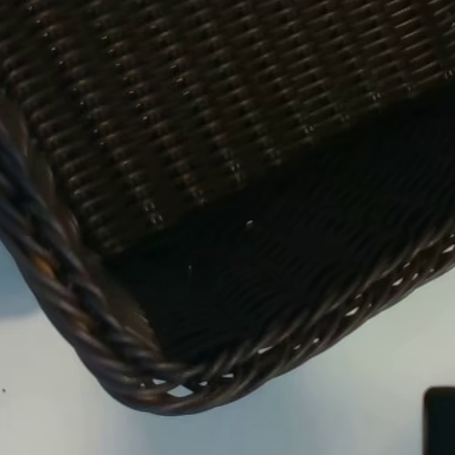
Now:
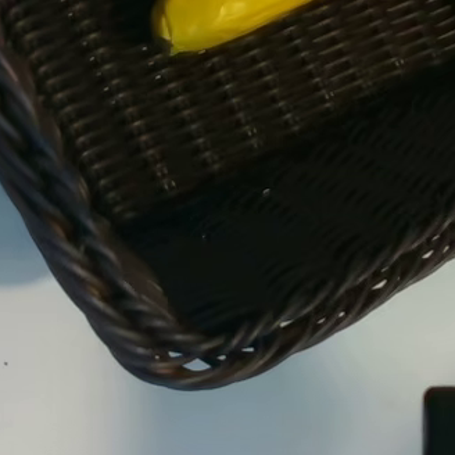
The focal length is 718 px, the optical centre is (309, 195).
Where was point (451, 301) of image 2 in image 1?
[434, 323]
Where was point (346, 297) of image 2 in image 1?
[319, 324]
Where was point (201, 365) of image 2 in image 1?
[184, 391]
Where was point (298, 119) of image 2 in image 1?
[280, 153]
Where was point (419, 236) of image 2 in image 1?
[389, 265]
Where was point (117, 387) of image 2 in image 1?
[110, 413]
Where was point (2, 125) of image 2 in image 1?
out of view
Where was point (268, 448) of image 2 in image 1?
out of view
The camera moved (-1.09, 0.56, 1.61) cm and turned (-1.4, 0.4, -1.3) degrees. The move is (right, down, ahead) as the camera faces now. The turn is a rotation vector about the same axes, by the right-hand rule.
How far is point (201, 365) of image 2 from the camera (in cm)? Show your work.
In image 1: (184, 391)
Lens distortion: small
With the camera's turn undone = (184, 391) rotated by (1.4, -0.4, 1.3) degrees = (175, 370)
Disparity in x = 175 - 201 = -26 px
Pixels from centre = 175 - 309 = -134 px
Depth = (focal length * move right - pixels from centre * move ahead) / disparity = (718 * (-1.09) - (-134) * 1.61) / (-26) = (-782.62 - (-215.74)) / (-26) = -566.88 / (-26) = 21.8 cm
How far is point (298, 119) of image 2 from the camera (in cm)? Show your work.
In image 1: (280, 153)
Lens distortion: small
With the camera's turn undone = (280, 153) rotated by (1.4, -0.4, 1.3) degrees = (276, 135)
Disparity in x = 276 - 298 = -22 px
Pixels from centre = 276 - 309 = -33 px
Depth = (focal length * move right - pixels from centre * move ahead) / disparity = (718 * (-1.09) - (-33) * 1.61) / (-22) = (-782.62 - (-53.13)) / (-22) = -729.49 / (-22) = 33.2 cm
